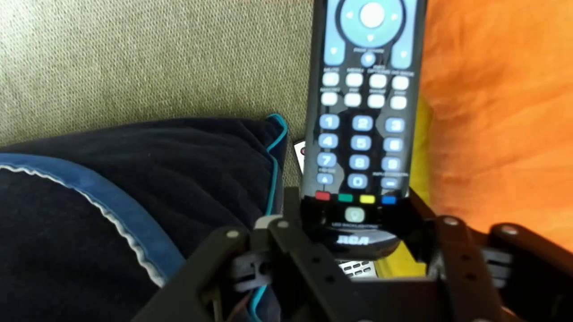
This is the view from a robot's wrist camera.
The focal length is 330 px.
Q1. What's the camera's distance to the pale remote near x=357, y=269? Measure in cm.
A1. That's 36.6 cm.

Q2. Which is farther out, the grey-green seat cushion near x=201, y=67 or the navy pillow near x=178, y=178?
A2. The grey-green seat cushion lies farther out.

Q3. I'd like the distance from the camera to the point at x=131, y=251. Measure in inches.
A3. 5.8 in from the camera.

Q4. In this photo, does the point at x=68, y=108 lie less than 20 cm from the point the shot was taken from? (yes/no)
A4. No

